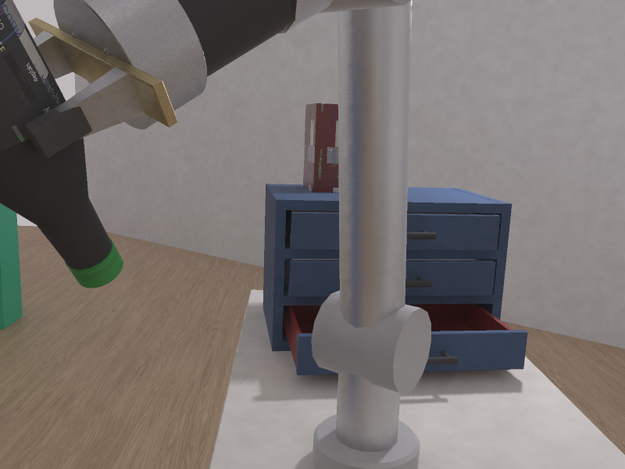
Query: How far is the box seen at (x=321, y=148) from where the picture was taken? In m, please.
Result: About 1.050 m.
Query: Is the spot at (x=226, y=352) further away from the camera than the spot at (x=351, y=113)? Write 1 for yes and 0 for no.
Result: 1
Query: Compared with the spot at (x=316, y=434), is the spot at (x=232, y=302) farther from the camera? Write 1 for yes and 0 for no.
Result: 1
